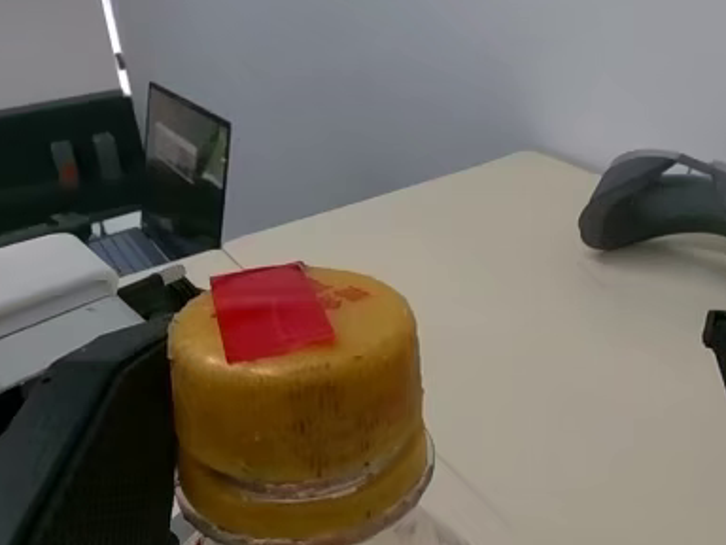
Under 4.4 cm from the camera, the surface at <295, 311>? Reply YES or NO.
NO
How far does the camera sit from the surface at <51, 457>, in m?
It's roughly 0.06 m from the lens.
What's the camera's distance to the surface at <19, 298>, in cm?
Looks like 13 cm.
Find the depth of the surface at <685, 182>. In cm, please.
I'd estimate 59 cm.
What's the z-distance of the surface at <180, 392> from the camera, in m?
Depth: 0.08 m.
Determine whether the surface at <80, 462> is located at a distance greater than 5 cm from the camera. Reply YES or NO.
YES
